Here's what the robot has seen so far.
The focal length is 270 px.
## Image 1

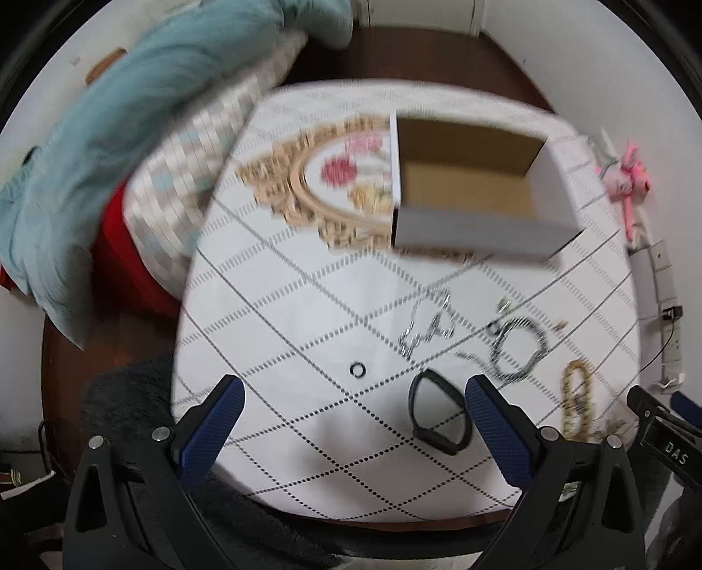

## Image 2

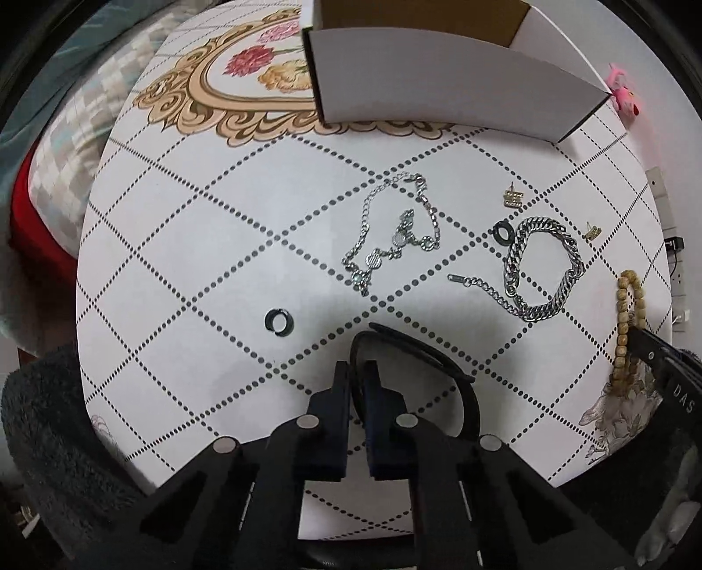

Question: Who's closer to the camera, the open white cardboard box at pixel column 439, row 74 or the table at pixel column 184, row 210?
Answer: the open white cardboard box

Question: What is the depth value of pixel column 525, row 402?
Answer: about 4.9 in

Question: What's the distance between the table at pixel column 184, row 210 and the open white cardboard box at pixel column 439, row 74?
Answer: about 6.3 in

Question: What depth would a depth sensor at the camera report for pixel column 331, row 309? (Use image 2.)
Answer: about 5.1 in

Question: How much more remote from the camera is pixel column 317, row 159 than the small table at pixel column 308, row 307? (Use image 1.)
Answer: about 1.8 in

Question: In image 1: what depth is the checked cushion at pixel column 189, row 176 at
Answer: about 11.6 in

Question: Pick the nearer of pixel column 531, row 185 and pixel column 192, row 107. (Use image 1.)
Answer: pixel column 531, row 185

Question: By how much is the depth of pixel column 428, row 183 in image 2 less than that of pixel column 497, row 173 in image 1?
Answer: 5.1 in

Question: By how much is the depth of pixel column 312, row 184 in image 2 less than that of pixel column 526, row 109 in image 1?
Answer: 6.6 in

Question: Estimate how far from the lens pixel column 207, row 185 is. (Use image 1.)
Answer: about 12.5 in

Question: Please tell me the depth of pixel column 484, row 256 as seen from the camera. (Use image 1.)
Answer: about 9.5 in

